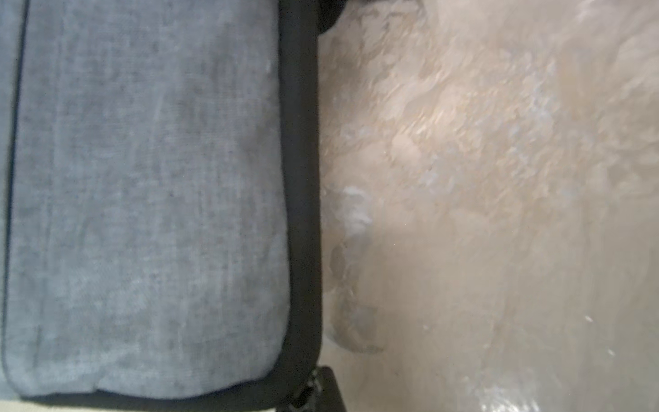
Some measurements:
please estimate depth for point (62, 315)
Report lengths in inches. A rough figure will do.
3 in
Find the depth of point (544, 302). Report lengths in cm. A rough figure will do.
11 cm
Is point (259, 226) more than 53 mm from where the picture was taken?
yep
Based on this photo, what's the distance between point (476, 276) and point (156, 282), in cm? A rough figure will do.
10 cm
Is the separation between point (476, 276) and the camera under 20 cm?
yep
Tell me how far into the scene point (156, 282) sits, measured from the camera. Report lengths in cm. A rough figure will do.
7 cm
